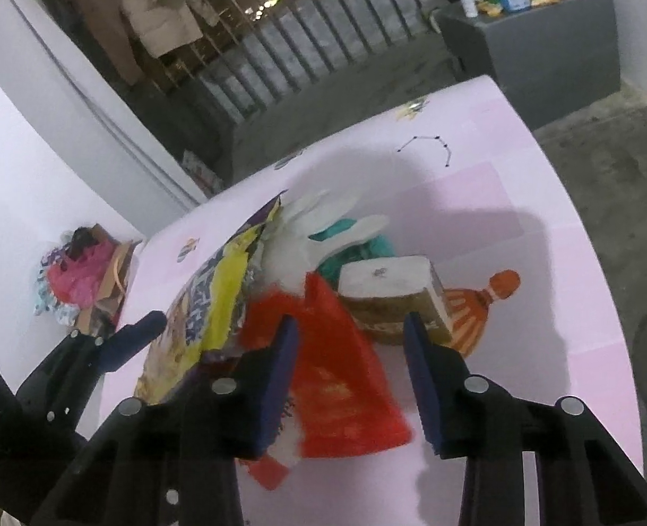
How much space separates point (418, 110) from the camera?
359 mm

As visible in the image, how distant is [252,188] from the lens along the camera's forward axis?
467mm

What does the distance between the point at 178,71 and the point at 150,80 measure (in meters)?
0.443

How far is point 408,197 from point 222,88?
7.877ft

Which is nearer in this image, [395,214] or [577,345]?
[577,345]

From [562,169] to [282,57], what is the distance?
1994mm

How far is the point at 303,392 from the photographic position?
17.7cm

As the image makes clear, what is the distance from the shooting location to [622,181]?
567mm

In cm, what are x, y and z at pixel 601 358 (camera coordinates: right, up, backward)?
(16.8, -6.3, -14.0)

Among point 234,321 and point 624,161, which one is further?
point 624,161

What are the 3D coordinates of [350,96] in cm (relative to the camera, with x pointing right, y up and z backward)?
(13.7, 92.5, -165.0)

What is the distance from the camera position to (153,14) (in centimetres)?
114.8

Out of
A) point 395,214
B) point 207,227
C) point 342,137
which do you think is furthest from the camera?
point 207,227

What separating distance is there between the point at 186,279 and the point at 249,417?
418mm

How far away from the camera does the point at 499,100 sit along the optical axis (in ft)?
0.976

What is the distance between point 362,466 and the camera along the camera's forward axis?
0.615ft

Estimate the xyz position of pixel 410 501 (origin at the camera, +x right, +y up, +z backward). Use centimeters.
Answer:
(4.9, -14.9, -15.8)

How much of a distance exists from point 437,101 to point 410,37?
1993 mm

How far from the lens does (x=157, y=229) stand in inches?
52.17

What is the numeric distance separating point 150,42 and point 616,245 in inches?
83.04

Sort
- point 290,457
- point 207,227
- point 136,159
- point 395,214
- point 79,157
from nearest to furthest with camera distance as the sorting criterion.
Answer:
point 290,457 < point 395,214 < point 207,227 < point 79,157 < point 136,159

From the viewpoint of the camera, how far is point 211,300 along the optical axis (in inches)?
6.85

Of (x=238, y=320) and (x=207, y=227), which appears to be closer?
(x=238, y=320)
